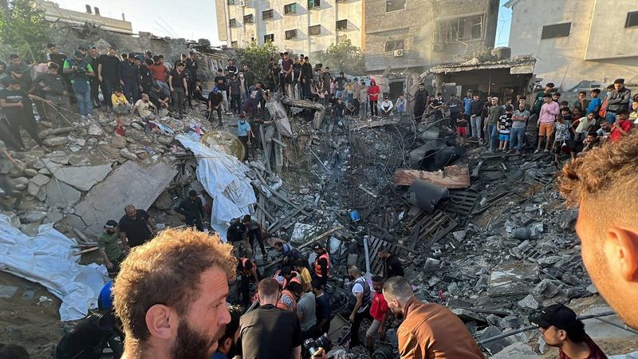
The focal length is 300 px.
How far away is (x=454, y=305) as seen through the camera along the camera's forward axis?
574 cm

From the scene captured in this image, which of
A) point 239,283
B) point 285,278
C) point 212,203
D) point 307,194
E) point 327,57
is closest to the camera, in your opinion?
point 285,278

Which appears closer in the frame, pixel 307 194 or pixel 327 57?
pixel 307 194

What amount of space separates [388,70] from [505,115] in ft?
45.1

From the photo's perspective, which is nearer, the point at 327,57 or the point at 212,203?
the point at 212,203

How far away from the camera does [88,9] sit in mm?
27656

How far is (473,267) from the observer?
281 inches

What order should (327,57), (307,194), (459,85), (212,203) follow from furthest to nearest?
(327,57) → (459,85) → (307,194) → (212,203)

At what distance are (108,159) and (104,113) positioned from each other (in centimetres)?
193

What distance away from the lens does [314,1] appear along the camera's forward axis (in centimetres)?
3122

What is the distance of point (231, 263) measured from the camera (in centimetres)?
161

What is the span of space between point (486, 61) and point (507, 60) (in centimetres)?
93

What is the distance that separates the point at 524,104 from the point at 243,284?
9.71 m

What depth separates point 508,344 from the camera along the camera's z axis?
13.8ft

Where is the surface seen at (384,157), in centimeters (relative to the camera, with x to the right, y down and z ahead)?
(272, -91, 1246)

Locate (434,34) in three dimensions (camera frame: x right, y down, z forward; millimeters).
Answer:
(8614, -10820, 22531)

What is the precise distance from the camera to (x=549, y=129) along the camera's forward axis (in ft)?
29.7

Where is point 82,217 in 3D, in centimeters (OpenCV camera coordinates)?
(-542, 87, 691)

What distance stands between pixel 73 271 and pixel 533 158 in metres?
12.2

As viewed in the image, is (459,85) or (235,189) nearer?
(235,189)

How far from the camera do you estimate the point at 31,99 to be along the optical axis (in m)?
7.31

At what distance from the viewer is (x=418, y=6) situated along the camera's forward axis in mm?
22391

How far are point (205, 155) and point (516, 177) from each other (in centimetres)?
935
